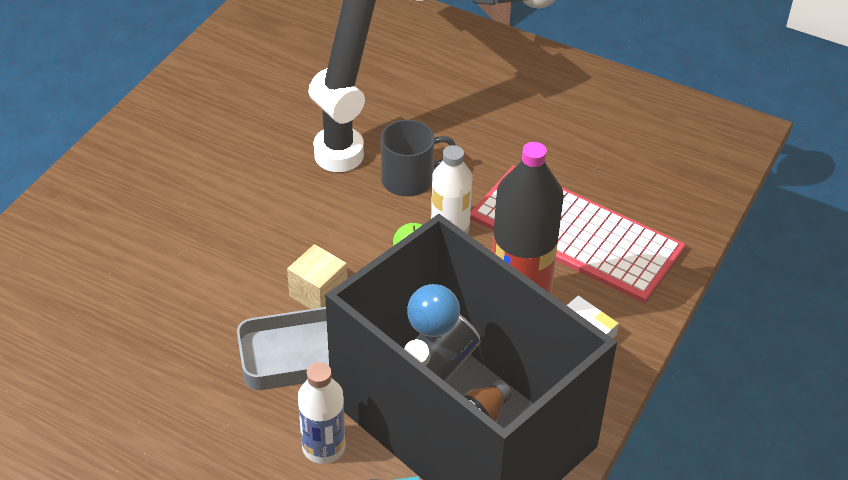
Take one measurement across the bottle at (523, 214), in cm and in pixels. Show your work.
Real size ≈ 8.6 cm
Edge pixels: (495, 211), (560, 220)
Size in pixels = sqrt((560 - 495)^2 + (220 - 211)^2) = 66 px
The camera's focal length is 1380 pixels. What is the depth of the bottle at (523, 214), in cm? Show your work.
Distance = focal length * real size / size in pixels = 1380 * 8.6 / 66 = 179.8 cm
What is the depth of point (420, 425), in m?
1.692
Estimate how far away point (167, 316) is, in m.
1.951
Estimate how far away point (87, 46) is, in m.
3.340
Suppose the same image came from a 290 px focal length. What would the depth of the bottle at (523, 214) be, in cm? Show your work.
Distance = focal length * real size / size in pixels = 290 * 8.6 / 66 = 37.8 cm
